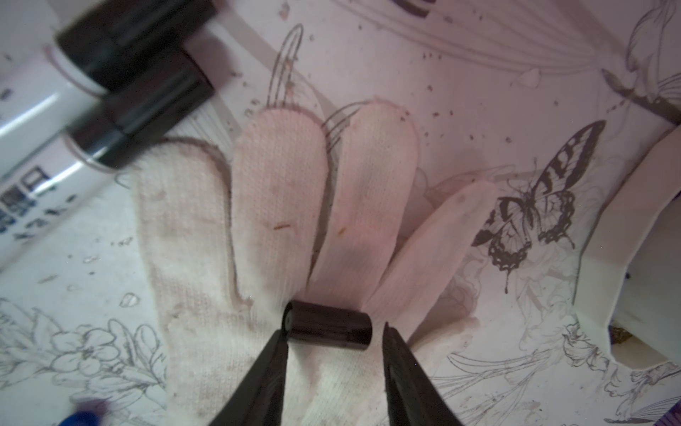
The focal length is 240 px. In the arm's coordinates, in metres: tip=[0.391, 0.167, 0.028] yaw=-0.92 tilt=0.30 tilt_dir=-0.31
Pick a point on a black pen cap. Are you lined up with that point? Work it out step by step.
Black pen cap: pixel (328, 330)
Spot straight below the gripper: (336, 345)
Error right in the picture: about -0.004 m
Error up in the picture: about 0.011 m
Picture right, in the arm's axes = (cos(yaw), sin(yaw)) = (cos(-0.92), sin(-0.92)) = (0.606, -0.796)
Picture up, in the arm's axes = (-sin(yaw), cos(yaw)) = (0.796, 0.606)
Move = error right * picture right + error up * picture up = -0.004 * (0.606, -0.796) + 0.011 * (0.796, 0.606) = (0.006, 0.010) m
Goal = tip + move = (0.391, 0.167) + (0.006, 0.010) = (0.397, 0.177) m
Length of the move = sqrt(0.006^2 + 0.010^2) = 0.012 m
Lined up (within 0.02 m)? 0.012 < 0.02, so yes
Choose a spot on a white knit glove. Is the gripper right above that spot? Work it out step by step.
White knit glove: pixel (258, 221)
Spot straight below the gripper: (336, 345)
Error right in the picture: about -0.026 m
Error up in the picture: about 0.046 m
Picture right, in the arm's axes = (cos(yaw), sin(yaw)) = (cos(-0.92), sin(-0.92)) = (0.606, -0.796)
Picture up, in the arm's axes = (-sin(yaw), cos(yaw)) = (0.796, 0.606)
Move = error right * picture right + error up * picture up = -0.026 * (0.606, -0.796) + 0.046 * (0.796, 0.606) = (0.021, 0.049) m
Goal = tip + move = (0.391, 0.167) + (0.021, 0.049) = (0.412, 0.216) m
Length of the move = sqrt(0.021^2 + 0.049^2) = 0.053 m
Lined up (within 0.02 m)? 0.053 >= 0.02, so no
